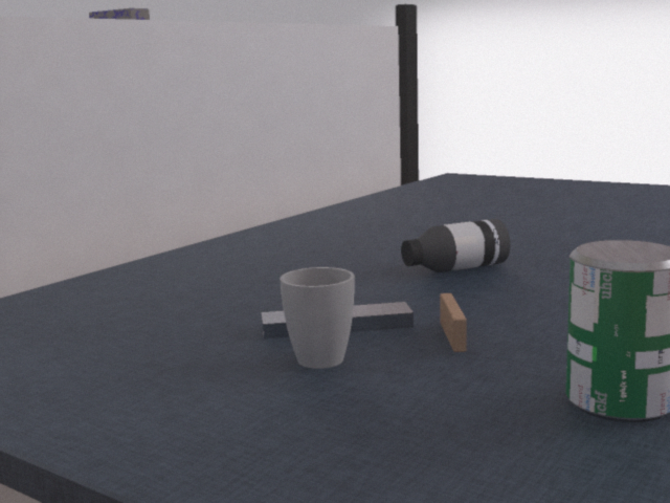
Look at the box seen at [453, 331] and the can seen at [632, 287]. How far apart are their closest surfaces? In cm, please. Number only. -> 11
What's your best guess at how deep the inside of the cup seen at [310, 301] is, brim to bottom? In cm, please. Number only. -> 7
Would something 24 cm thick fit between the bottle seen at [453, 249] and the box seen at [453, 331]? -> no
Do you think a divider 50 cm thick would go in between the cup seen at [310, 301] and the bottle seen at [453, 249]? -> no
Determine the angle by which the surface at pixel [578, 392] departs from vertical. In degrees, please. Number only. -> 0
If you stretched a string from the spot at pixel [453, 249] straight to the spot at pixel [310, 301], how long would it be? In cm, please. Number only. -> 32
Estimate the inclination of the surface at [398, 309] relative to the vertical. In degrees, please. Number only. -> 88
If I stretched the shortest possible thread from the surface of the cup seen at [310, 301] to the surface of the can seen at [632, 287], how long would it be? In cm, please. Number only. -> 17
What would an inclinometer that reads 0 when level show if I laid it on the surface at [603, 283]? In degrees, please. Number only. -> 90
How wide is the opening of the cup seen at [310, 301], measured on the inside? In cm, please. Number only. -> 6
